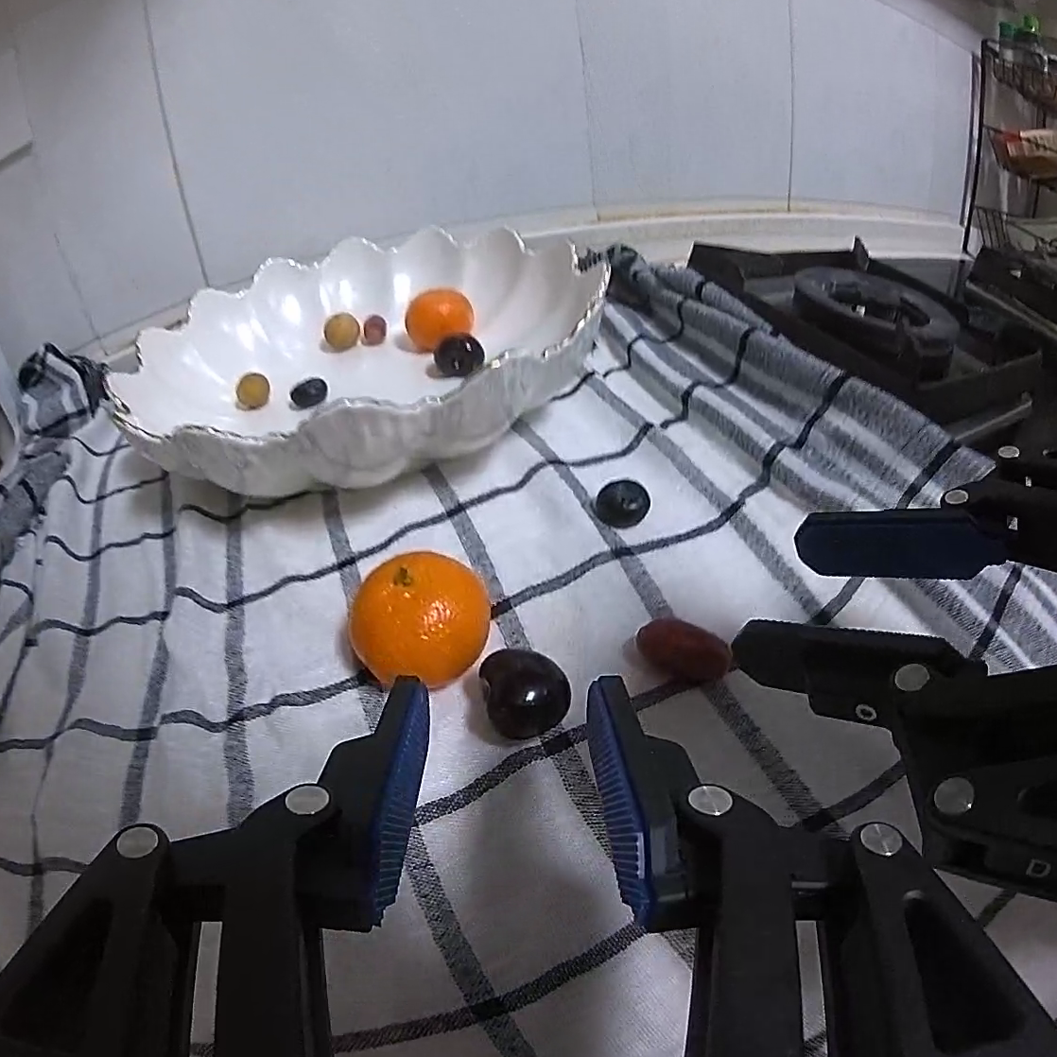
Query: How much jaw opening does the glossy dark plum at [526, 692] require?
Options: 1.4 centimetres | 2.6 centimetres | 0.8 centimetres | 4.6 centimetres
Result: 2.6 centimetres
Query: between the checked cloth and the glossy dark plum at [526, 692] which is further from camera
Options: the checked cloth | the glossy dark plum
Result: the checked cloth
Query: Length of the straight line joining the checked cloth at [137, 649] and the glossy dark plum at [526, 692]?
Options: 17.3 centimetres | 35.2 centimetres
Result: 17.3 centimetres
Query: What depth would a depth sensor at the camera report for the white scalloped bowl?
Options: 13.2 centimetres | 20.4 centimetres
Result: 20.4 centimetres
